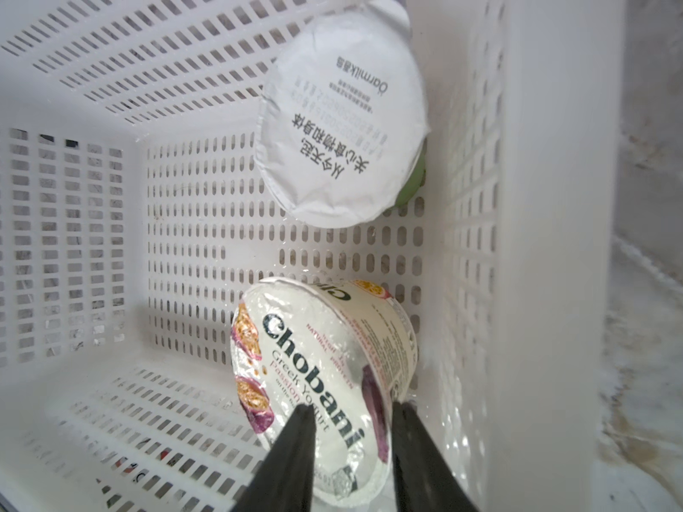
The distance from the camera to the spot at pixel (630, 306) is 12.6 cm.
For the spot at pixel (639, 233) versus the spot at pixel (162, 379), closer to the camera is the spot at pixel (639, 233).
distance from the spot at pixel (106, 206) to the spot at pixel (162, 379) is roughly 14.8 cm
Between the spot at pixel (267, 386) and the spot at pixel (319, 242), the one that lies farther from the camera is the spot at pixel (319, 242).
